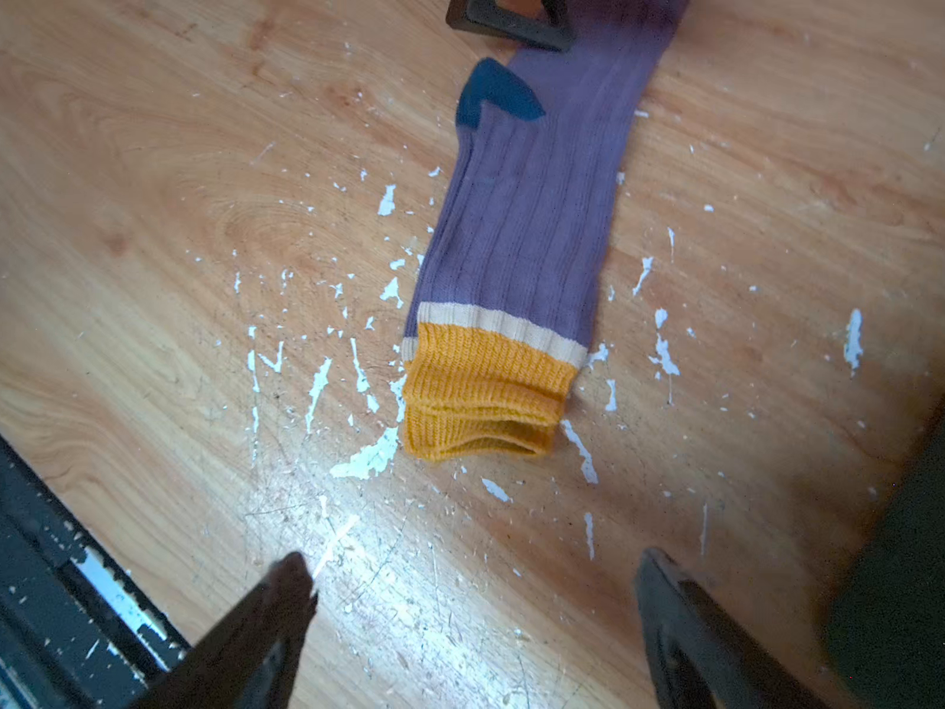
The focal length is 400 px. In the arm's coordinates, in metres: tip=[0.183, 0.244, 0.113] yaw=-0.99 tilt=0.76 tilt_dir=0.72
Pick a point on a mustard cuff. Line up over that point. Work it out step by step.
Mustard cuff: pixel (483, 392)
Where the gripper would land: (499, 520)
Offset right in the image ≈ -0.005 m
Offset up in the image ≈ 0.055 m
Image right, in the arm's axes = (cos(yaw), sin(yaw)) = (cos(-0.99), sin(-0.99)) = (0.549, -0.836)
Image up, in the arm's axes = (-sin(yaw), cos(yaw)) = (0.836, 0.549)
Move = offset right · image right + offset up · image up = -0.005 · (0.549, -0.836) + 0.055 · (0.836, 0.549) = (0.043, 0.034) m
Goal = tip + move = (0.183, 0.244) + (0.043, 0.034) = (0.226, 0.278) m
Distance to move = √(0.043² + 0.034²) = 0.055 m
Lined up before the move (within 0.02 m)? 0.055 ≥ 0.02, so no
